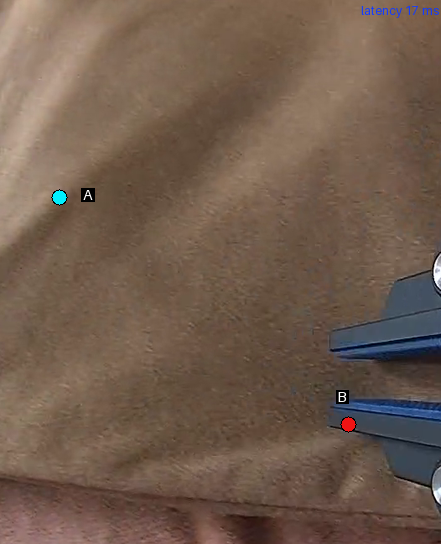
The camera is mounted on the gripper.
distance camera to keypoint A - 18.7 cm.
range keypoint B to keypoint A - 13.4 cm.
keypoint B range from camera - 10.7 cm.
